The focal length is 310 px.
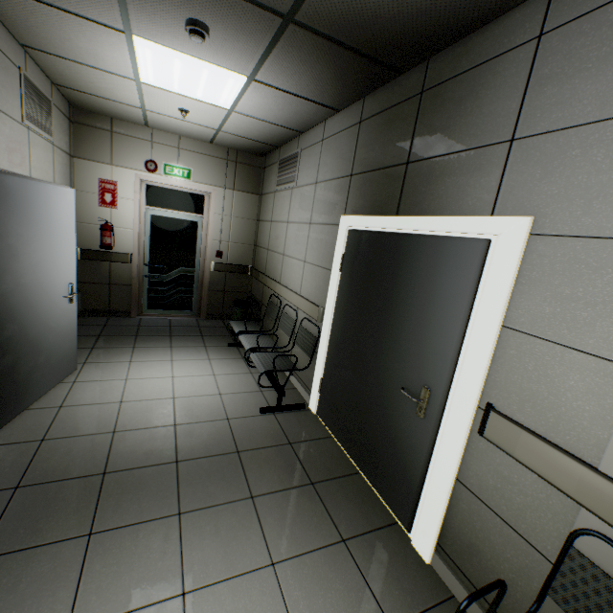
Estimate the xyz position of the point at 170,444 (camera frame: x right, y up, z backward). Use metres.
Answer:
(-1.19, -1.21, -2.68)

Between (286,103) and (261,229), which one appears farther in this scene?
(261,229)

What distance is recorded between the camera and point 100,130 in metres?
4.86

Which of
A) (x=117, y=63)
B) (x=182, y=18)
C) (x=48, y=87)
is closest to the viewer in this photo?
(x=182, y=18)

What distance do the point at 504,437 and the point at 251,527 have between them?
1.67 metres

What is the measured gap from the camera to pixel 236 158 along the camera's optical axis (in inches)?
227

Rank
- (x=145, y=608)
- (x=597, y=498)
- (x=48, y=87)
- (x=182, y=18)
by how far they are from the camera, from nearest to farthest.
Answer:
(x=597, y=498), (x=145, y=608), (x=182, y=18), (x=48, y=87)

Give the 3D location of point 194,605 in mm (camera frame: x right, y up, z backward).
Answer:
(-578, -1552, -1589)

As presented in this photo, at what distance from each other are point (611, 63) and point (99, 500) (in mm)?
3651

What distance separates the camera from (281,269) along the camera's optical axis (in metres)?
4.79

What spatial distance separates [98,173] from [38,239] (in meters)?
2.94

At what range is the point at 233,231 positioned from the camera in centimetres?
607

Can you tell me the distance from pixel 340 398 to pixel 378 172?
6.98 ft

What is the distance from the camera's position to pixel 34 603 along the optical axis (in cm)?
150

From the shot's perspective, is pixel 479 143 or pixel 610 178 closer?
pixel 610 178

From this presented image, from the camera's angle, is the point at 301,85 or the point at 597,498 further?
the point at 301,85

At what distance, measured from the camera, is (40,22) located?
249 cm

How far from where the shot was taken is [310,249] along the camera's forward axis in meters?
3.86

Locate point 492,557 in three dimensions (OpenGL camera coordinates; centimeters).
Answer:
(100, -136, -165)

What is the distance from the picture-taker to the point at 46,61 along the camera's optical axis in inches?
126

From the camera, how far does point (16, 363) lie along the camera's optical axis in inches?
103

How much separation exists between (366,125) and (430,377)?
2348mm

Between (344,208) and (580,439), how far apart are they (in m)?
2.57
